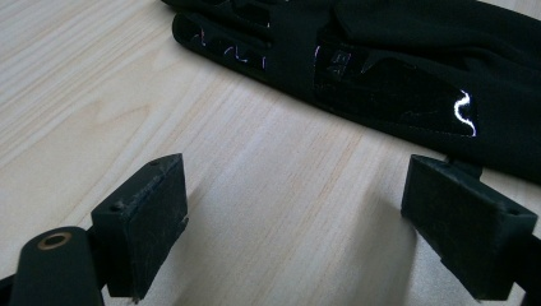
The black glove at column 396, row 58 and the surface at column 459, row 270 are 9 cm apart.
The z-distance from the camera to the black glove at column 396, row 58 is 13 cm.
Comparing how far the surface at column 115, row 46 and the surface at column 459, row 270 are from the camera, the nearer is the surface at column 459, row 270.
